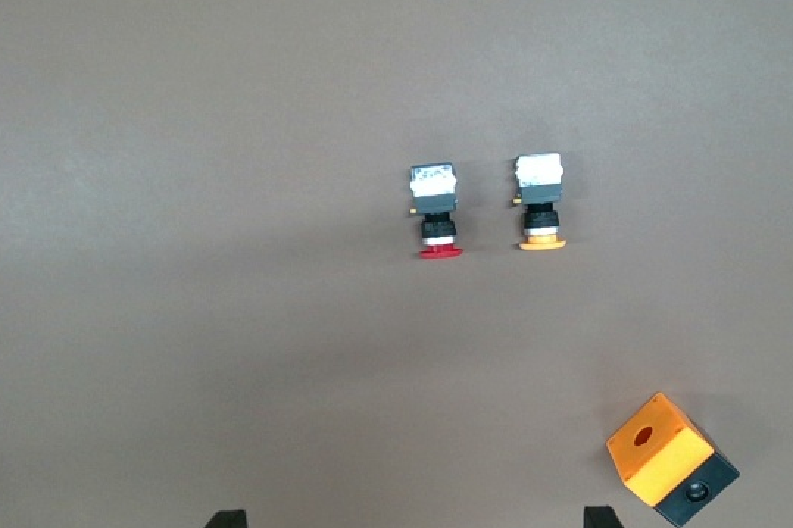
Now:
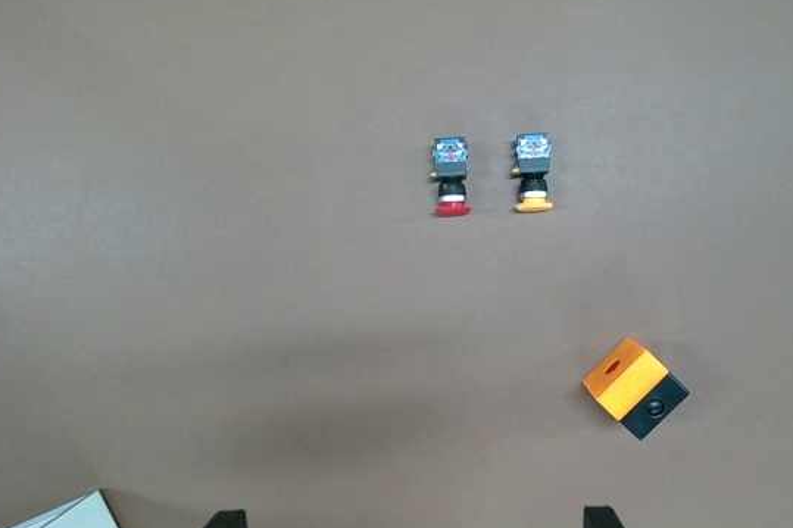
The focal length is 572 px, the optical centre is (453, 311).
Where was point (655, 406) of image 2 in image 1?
[696, 490]
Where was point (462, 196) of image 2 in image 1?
[451, 236]
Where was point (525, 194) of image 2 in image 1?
[531, 232]
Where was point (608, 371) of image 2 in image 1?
[637, 440]
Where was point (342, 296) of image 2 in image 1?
[314, 356]
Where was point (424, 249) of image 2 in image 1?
[409, 297]
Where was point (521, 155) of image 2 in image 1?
[524, 182]
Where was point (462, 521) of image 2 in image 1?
out of view
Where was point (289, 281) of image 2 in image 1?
[249, 341]
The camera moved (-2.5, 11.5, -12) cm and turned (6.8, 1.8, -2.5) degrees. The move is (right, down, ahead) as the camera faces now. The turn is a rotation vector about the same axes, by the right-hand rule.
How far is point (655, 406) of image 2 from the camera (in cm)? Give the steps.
In image 1: (696, 490)
Lens distortion: small
Without the rotation = (696, 490) rotated by (-6.8, -1.8, 2.5) degrees = (676, 576)
Shift in y = 576 - 406 = 170 px
Pixels from centre = 576 - 311 = 265 px
Depth = (focal length * move down - pixels from centre * move ahead) / shift = (572 * 11.5 - 265 * (-12)) / 170 = (6578 - (-3180)) / 170 = 9758 / 170 = 57.4 cm
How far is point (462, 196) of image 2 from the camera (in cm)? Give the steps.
In image 1: (451, 236)
Lens distortion: small
Without the rotation = (451, 236) rotated by (-6.8, -1.8, 2.5) degrees = (435, 304)
Shift in y = 304 - 196 = 108 px
Pixels from centre = 304 - 311 = -7 px
Depth = (focal length * move down - pixels from centre * move ahead) / shift = (572 * 11.5 - (-7) * (-12)) / 108 = (6578 - 84) / 108 = 6494 / 108 = 60.1 cm
